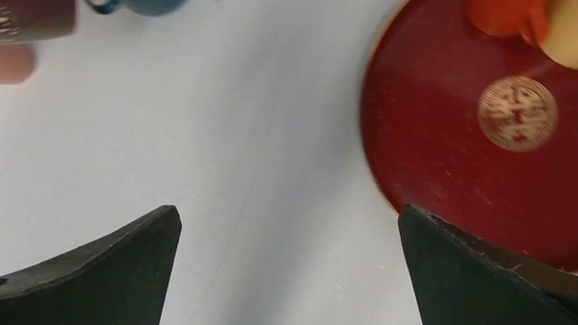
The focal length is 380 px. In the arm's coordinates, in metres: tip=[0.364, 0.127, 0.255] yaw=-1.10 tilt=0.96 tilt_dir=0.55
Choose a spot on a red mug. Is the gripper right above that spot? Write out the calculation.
Red mug: at (24, 1)
Where the gripper would land: (316, 202)
Offset right in the image ≈ -0.160 m
Offset up in the image ≈ 0.120 m
Image right, in the arm's axes = (cos(yaw), sin(yaw)) = (cos(-1.10), sin(-1.10)) = (0.454, -0.891)
Image up, in the arm's axes = (-sin(yaw), cos(yaw)) = (0.891, 0.454)
Move = offset right * image right + offset up * image up = -0.160 * (0.454, -0.891) + 0.120 * (0.891, 0.454) = (0.034, 0.197) m
Goal = tip + move = (0.364, 0.127) + (0.034, 0.197) = (0.398, 0.324) m
Distance to move = sqrt(0.034^2 + 0.197^2) = 0.200 m
Lined up (within 0.02 m)? 0.200 >= 0.02, so no
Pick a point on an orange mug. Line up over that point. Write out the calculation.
Orange mug: at (507, 0)
Where the gripper would land: (316, 202)
Offset right in the image ≈ 0.165 m
Offset up in the image ≈ 0.171 m
Image right, in the arm's axes = (cos(yaw), sin(yaw)) = (cos(-1.10), sin(-1.10)) = (0.454, -0.891)
Image up, in the arm's axes = (-sin(yaw), cos(yaw)) = (0.891, 0.454)
Move = offset right * image right + offset up * image up = 0.165 * (0.454, -0.891) + 0.171 * (0.891, 0.454) = (0.227, -0.069) m
Goal = tip + move = (0.364, 0.127) + (0.227, -0.069) = (0.591, 0.058) m
Distance to move = sqrt(0.227^2 + (-0.069)^2) = 0.237 m
Lined up before moving (within 0.02 m)? 0.237 >= 0.02, so no
